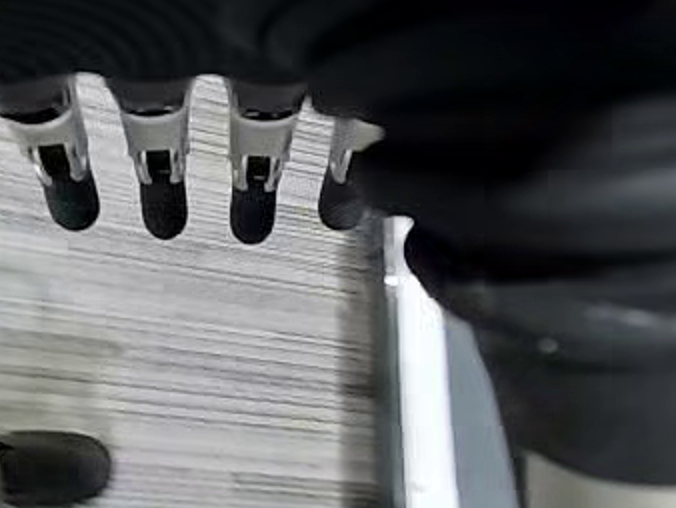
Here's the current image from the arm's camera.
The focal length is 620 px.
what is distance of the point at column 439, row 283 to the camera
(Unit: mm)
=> about 71 millimetres
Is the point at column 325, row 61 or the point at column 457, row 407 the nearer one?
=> the point at column 325, row 61
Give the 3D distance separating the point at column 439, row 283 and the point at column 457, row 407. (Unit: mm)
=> about 526 millimetres
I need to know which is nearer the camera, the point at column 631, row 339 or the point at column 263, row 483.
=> the point at column 631, row 339
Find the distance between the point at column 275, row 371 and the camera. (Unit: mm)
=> about 662 millimetres
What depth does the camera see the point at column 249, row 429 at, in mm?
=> about 630 millimetres
